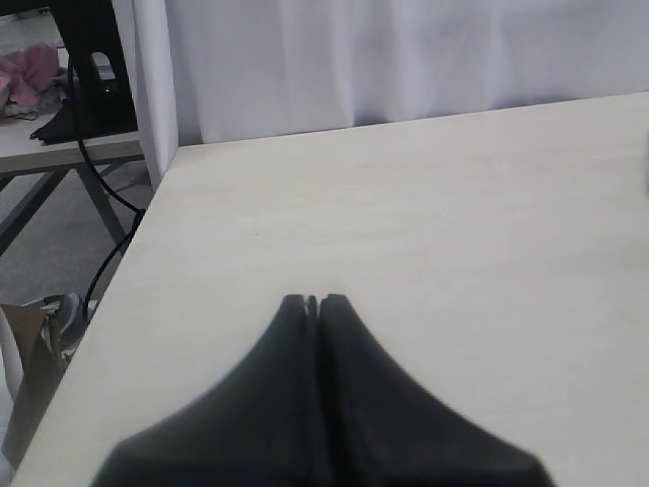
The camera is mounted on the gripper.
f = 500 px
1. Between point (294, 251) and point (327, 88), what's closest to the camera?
point (294, 251)
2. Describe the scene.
A pale, mostly empty table fills most of the view, with dark gripper fingers reaching in from the bottom edge. A white curtain hangs behind it. At the left are another table with a dark object and some pink material on it, a black cable, and what looks like an open cardboard box below.
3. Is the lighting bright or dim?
Fairly bright and even
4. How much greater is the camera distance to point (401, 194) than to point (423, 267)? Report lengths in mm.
101 mm
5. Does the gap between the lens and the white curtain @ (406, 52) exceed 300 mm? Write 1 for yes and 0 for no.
1
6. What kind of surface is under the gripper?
A smooth, pale tabletop
